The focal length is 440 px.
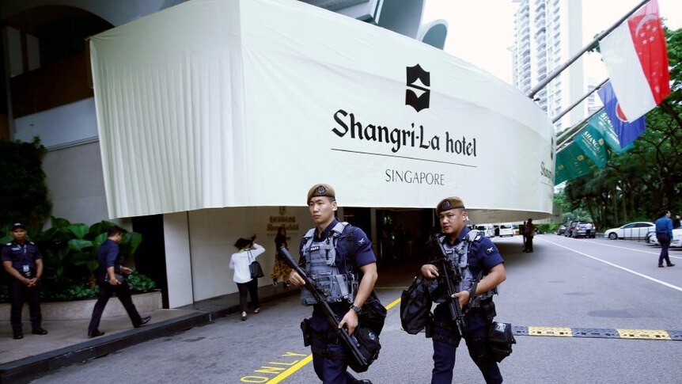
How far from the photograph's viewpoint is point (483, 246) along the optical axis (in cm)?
328

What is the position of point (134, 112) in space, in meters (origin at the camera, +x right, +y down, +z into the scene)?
(-4.10, -1.58, 8.76)

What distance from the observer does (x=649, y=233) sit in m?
25.6

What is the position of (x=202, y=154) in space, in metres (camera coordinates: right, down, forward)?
(-2.45, -0.66, 7.83)

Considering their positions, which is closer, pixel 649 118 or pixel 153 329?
pixel 153 329

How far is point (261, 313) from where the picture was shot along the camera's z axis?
8.61m

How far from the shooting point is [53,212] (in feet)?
35.0

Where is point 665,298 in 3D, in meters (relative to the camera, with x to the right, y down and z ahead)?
(5.76, 1.89, 7.83)

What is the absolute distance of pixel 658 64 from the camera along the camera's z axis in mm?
13891

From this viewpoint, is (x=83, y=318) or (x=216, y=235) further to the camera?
(x=216, y=235)

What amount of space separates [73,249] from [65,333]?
1.70 metres

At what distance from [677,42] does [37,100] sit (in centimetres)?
2660

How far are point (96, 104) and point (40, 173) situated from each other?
9.20ft

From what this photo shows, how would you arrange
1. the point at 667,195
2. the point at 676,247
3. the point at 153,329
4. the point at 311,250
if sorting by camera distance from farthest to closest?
the point at 667,195 > the point at 676,247 > the point at 153,329 > the point at 311,250

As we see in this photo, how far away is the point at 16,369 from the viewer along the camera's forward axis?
5016 mm

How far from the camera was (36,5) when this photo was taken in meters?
11.7

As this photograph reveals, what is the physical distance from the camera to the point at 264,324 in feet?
24.6

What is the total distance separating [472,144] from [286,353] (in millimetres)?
8613

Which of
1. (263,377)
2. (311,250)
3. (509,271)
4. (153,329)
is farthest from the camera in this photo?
(509,271)

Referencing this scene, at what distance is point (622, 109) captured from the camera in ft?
47.5

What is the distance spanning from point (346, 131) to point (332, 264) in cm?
626

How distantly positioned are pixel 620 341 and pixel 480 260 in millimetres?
3355
